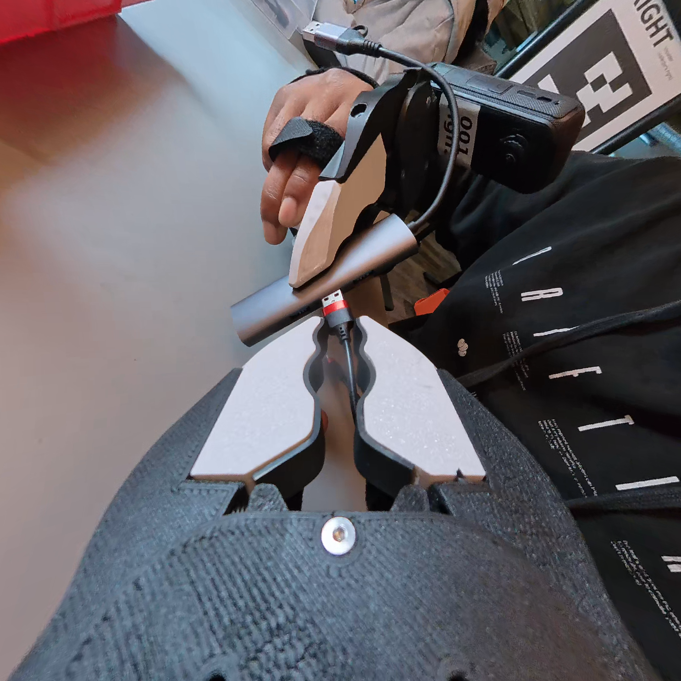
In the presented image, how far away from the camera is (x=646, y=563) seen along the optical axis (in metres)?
0.18

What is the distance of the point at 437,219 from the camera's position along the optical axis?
15.88 inches

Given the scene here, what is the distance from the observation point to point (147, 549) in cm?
5.1

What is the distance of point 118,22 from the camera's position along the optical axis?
24.2cm

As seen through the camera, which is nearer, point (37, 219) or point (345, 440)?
point (37, 219)

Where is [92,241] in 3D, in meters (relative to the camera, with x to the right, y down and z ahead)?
(-0.138, -0.055, 0.159)

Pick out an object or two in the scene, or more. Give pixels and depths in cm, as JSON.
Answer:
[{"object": "grey table", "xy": [110, 258], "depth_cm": 16.2}, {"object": "grey hub", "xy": [265, 311], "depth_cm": 15.4}, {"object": "red bin", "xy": [55, 15], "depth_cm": 16.2}]

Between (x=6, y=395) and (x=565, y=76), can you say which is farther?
(x=565, y=76)

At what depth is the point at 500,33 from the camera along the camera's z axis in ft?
15.26

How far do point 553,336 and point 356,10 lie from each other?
3.456 feet

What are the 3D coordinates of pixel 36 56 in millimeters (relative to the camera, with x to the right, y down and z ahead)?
(-191, -179, 180)

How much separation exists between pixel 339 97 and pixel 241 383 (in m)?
0.18

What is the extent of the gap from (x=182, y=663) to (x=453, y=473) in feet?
0.18

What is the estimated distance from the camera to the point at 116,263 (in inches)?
6.40

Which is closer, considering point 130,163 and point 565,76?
point 130,163

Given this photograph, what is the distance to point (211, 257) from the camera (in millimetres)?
209

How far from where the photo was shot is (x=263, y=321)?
0.505 feet

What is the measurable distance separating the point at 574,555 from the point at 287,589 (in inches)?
1.98
